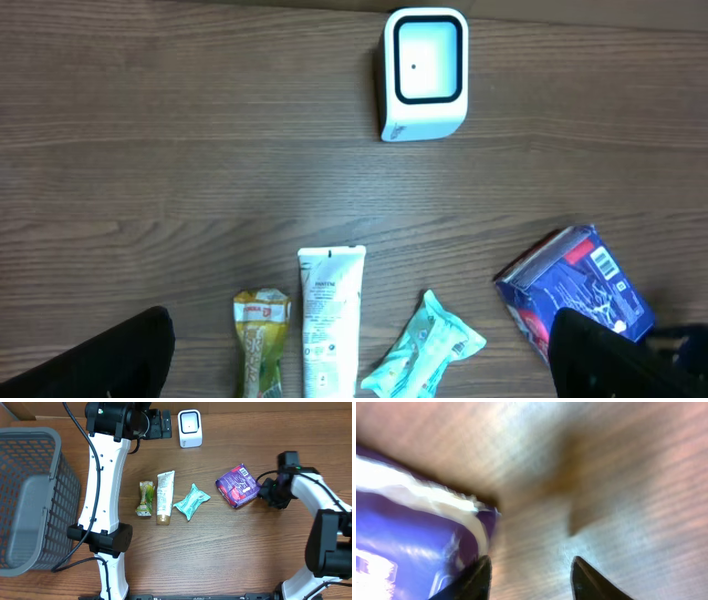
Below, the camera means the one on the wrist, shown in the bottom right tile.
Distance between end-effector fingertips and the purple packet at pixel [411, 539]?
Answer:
~6.8cm
